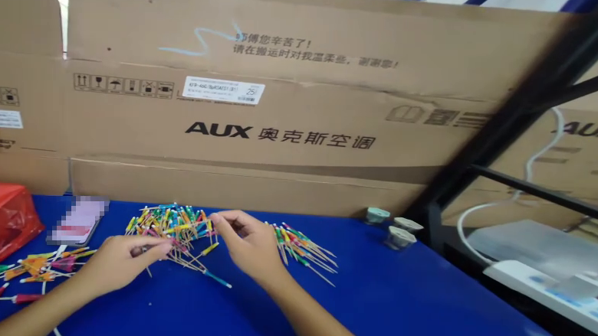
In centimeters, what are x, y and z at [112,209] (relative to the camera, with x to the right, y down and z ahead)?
(-37.4, 13.9, 45.7)

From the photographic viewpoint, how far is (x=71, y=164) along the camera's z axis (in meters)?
0.386

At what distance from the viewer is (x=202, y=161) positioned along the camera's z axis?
20.60 inches

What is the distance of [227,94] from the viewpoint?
44.4 centimetres

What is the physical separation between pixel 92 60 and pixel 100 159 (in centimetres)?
26.5

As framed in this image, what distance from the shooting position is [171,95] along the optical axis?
39.2cm

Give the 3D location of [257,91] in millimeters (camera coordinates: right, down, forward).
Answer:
(-60, -182, 466)

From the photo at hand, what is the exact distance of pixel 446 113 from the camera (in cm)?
69.3

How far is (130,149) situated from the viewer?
1.403 ft

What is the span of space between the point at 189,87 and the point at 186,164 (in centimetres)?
21.8

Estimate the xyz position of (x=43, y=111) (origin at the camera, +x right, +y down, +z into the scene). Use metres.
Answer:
(-0.431, -0.129, 0.294)

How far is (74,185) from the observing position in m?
0.423

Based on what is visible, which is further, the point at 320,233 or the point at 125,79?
the point at 320,233

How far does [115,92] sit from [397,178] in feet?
2.271

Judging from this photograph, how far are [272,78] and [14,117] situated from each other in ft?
1.662

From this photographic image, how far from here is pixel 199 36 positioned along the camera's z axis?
1.195ft

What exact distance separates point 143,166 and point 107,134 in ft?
0.406

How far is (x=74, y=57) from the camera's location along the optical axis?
271mm

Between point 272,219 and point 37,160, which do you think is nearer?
point 37,160

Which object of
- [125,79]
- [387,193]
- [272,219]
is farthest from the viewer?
[387,193]

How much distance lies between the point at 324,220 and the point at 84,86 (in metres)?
0.688

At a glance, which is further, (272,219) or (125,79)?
(272,219)

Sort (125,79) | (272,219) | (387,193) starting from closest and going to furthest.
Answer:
1. (125,79)
2. (272,219)
3. (387,193)
